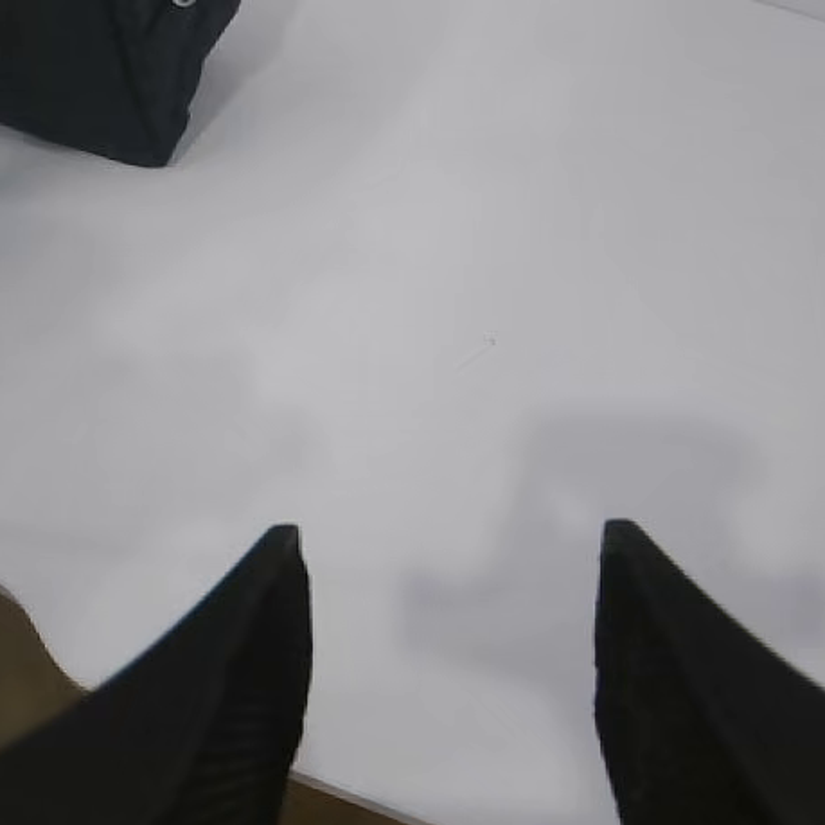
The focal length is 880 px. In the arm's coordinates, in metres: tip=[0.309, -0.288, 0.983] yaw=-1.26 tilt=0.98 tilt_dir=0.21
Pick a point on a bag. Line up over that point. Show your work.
Bag: pixel (60, 62)
Where the gripper would land: (346, 805)
Error right in the image ≈ -0.151 m
Error up in the image ≈ 0.313 m
Image right, in the arm's axes = (cos(yaw), sin(yaw)) = (cos(-1.26), sin(-1.26)) = (0.306, -0.952)
Image up, in the arm's axes = (-sin(yaw), cos(yaw)) = (0.952, 0.306)
Move = error right * image right + error up * image up = -0.151 * (0.306, -0.952) + 0.313 * (0.952, 0.306) = (0.252, 0.240) m
Target = tip + move = (0.309, -0.288) + (0.252, 0.240) = (0.561, -0.048) m
Distance to move = sqrt(0.252^2 + 0.240^2) = 0.348 m
Lined up before the move (within 0.02 m)? 0.348 >= 0.02, so no
